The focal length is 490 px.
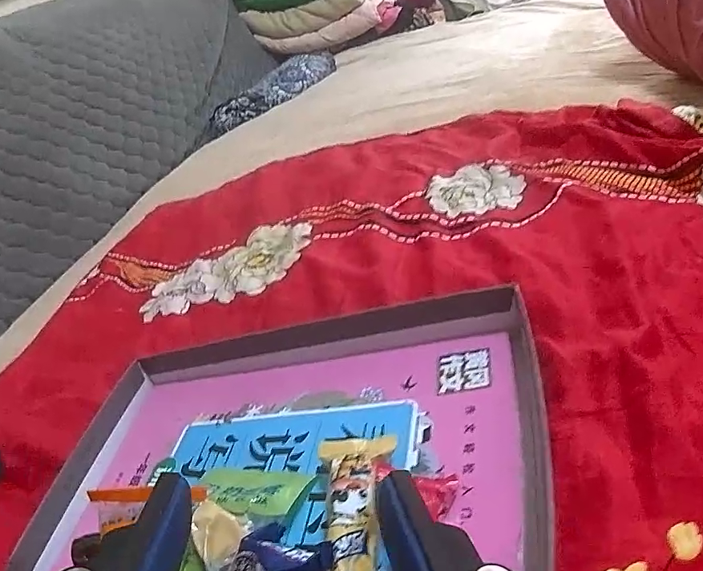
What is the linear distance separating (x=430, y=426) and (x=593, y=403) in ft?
0.290

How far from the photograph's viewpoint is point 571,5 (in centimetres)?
120.3

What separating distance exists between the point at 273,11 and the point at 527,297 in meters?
1.770

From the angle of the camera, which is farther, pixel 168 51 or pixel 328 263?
pixel 168 51

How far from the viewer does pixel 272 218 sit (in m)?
0.556

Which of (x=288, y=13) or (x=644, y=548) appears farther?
(x=288, y=13)

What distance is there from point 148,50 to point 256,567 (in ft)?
4.474

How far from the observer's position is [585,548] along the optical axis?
0.167 metres

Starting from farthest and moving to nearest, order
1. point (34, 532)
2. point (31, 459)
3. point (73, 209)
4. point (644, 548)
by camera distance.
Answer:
1. point (73, 209)
2. point (31, 459)
3. point (34, 532)
4. point (644, 548)

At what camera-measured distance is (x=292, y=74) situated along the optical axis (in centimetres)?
132.2

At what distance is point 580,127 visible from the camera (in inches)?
16.50

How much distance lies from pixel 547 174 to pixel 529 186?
1.00 inches

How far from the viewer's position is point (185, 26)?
1334 millimetres

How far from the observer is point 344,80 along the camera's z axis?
1.172 meters

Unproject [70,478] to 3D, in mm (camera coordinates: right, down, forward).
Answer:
(-195, 131, 283)

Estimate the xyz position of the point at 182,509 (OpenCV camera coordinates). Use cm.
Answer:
(-3.8, 5.1, 9.9)

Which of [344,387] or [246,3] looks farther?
[246,3]

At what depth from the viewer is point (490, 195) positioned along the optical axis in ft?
1.403

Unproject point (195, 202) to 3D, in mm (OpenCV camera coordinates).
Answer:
(-228, -127, 699)

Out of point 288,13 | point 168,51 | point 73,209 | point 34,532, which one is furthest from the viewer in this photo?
point 288,13

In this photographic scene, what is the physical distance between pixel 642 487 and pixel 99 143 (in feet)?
3.638

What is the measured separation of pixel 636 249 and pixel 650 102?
370 mm

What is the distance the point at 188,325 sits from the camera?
1.467ft
